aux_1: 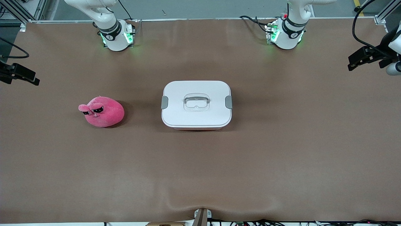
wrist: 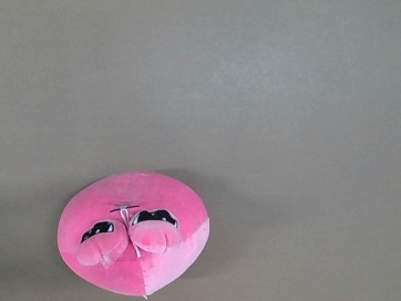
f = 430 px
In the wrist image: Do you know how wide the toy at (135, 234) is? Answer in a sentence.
The real-world width of the toy at (135, 234) is close to 16.9 centimeters.
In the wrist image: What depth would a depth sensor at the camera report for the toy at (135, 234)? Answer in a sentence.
Looking through the camera, the toy at (135, 234) is about 43.3 centimeters away.
